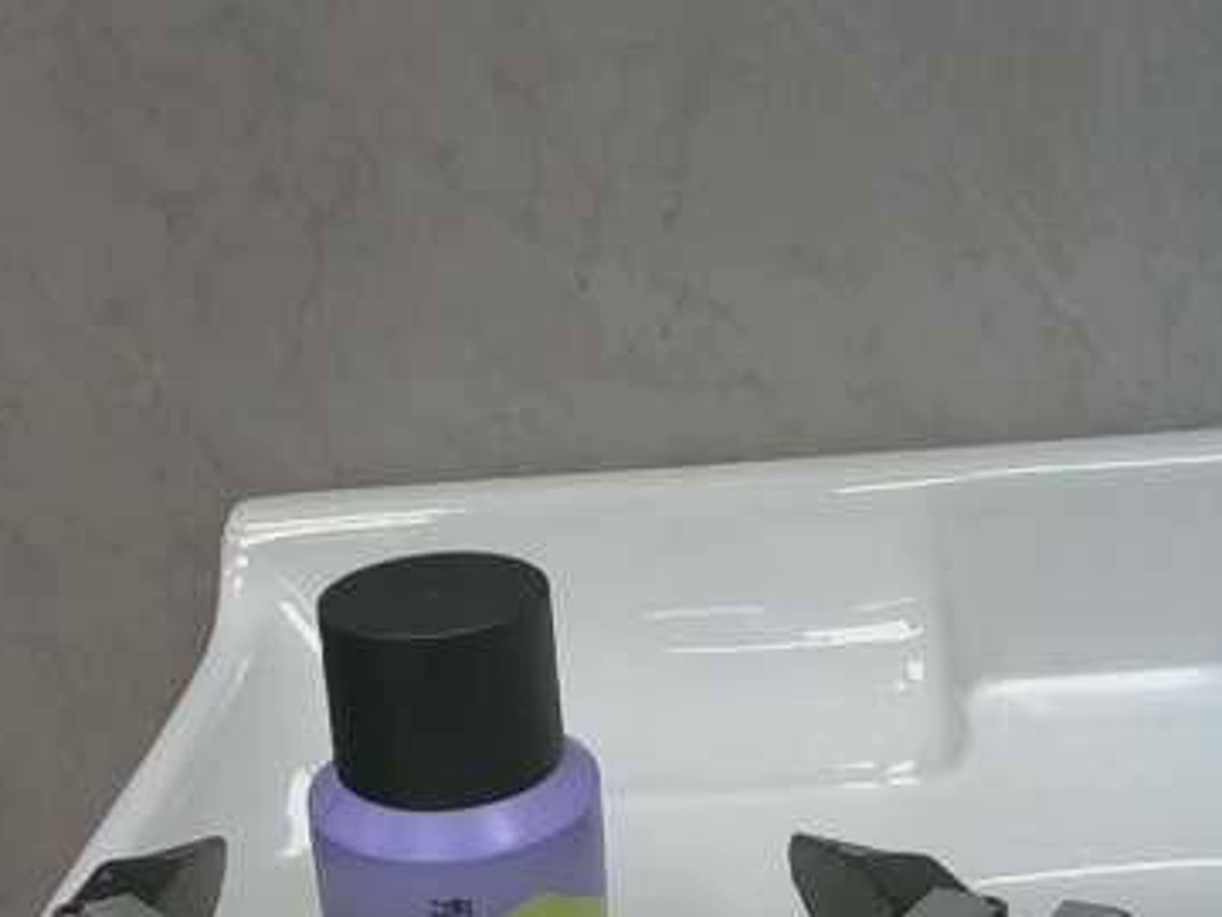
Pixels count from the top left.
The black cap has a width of 3 cm.
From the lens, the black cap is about 18 cm away.
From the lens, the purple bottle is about 18 cm away.
